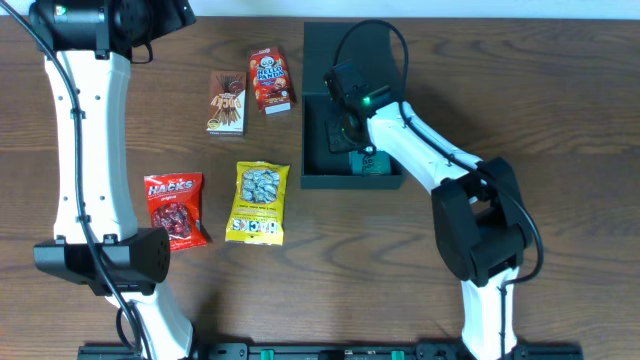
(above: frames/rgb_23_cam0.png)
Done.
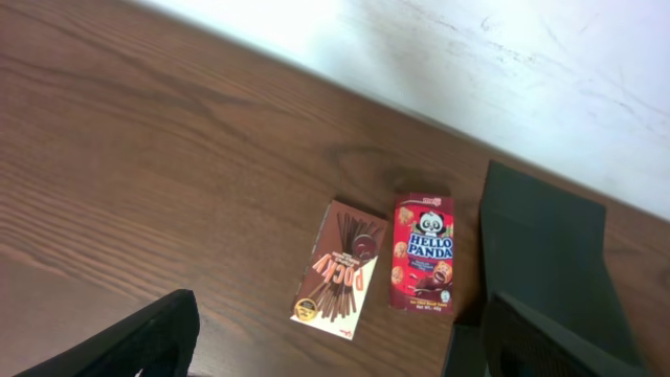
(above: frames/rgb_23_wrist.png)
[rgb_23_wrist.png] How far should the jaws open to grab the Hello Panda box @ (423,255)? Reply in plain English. It's about 73 mm across.
